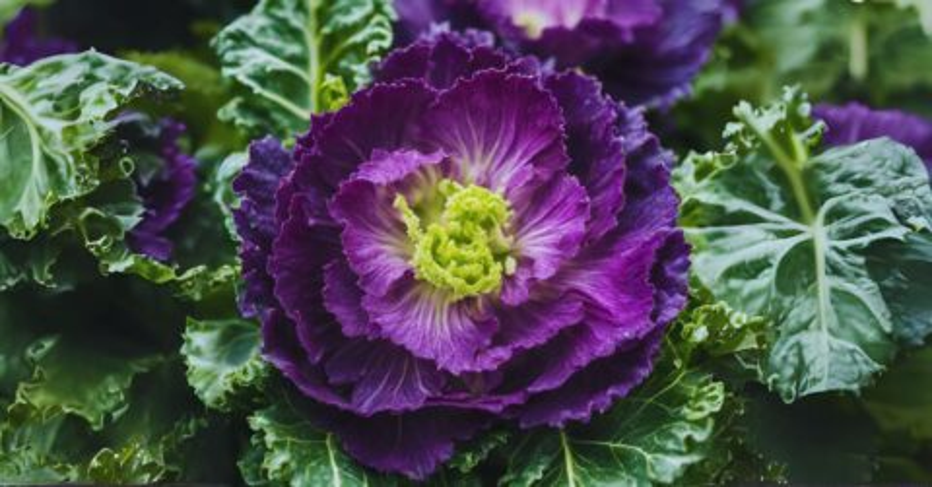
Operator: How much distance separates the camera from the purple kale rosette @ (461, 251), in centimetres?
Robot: 97 centimetres.
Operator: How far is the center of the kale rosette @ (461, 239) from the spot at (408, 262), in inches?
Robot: 1 inch.
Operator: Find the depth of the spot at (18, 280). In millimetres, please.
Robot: 999 millimetres.
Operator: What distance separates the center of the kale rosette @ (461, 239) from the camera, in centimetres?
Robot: 98 centimetres.
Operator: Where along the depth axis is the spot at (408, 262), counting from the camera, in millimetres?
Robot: 981 millimetres.
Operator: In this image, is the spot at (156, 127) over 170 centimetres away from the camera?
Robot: No.
